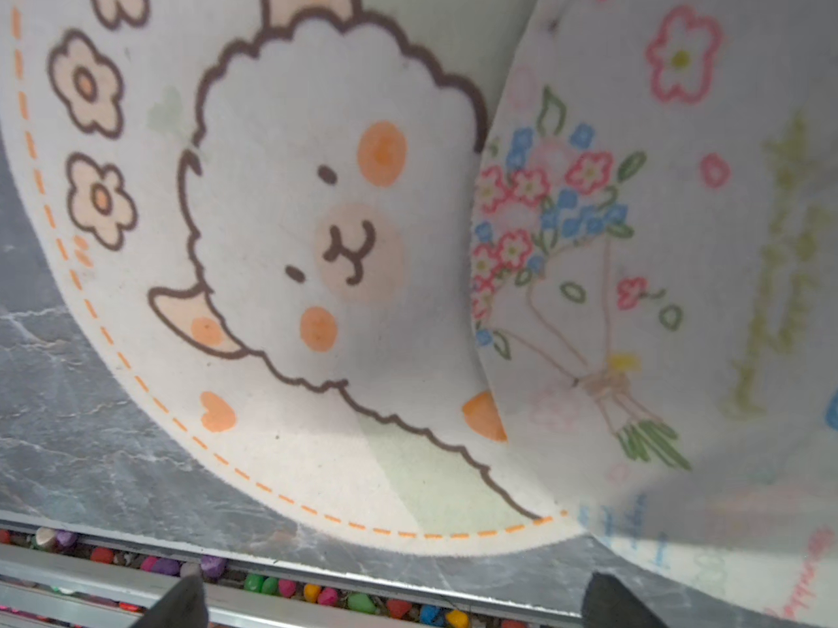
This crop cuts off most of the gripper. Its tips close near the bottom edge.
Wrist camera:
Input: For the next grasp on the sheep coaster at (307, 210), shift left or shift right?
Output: Left for the sheep coaster at (307, 210).
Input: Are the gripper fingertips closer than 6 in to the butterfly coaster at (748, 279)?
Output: Yes
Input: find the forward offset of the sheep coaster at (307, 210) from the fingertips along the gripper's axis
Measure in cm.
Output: About 3.7 cm along the axis.
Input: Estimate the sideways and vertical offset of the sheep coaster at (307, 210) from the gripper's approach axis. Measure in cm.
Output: Go 1.9 cm left and 7.2 cm up.
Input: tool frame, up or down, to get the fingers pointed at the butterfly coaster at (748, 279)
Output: The gripper should go up.
